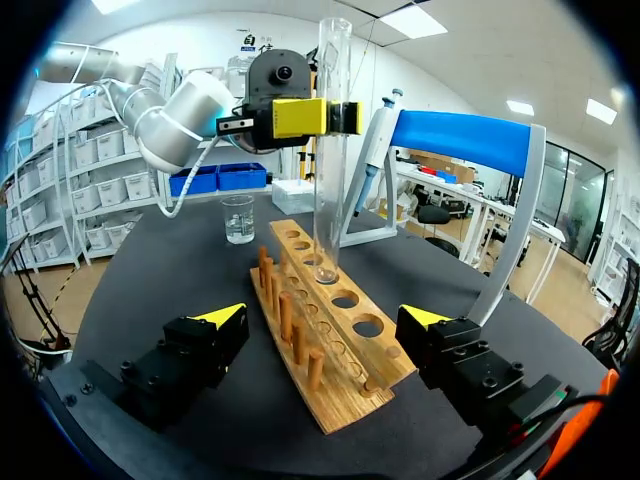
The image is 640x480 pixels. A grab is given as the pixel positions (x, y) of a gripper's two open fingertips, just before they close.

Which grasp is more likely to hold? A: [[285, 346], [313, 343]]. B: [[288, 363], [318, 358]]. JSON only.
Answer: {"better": "A", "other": "blocked"}

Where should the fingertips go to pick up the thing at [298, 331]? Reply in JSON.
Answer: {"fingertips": [[279, 353], [317, 330]]}

